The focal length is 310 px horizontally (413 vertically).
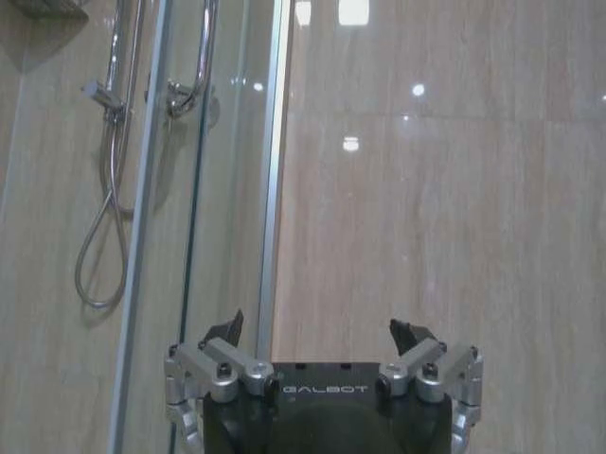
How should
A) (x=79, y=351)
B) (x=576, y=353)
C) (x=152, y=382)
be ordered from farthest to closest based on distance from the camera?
(x=79, y=351)
(x=576, y=353)
(x=152, y=382)

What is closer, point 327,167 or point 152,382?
point 152,382

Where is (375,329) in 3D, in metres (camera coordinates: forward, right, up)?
(0.701, 0.159, -0.171)

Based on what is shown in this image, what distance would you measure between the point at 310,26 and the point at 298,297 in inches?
21.23

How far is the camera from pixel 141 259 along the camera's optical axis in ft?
1.104

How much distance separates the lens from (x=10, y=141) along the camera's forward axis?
0.875m

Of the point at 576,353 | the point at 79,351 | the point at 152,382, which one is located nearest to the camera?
the point at 152,382

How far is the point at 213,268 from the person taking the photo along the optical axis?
48.2 cm

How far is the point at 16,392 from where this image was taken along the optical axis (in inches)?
31.33

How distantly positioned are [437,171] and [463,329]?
0.934 feet

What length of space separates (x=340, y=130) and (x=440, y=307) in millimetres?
405

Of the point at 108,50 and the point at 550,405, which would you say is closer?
the point at 550,405

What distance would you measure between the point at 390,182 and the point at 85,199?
32.06 inches

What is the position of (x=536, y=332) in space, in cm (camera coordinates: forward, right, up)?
(65.4, 49.9, -16.6)

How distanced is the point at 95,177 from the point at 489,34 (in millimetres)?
1073

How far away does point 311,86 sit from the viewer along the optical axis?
0.809 metres

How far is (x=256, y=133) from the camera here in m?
0.727

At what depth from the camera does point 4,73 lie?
858mm

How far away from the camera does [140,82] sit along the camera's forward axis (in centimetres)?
82.3

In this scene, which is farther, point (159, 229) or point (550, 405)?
point (550, 405)

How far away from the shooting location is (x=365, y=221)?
75.0 cm

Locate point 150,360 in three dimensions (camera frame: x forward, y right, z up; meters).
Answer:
(0.336, -0.172, -0.108)

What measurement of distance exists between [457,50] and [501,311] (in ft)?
1.610
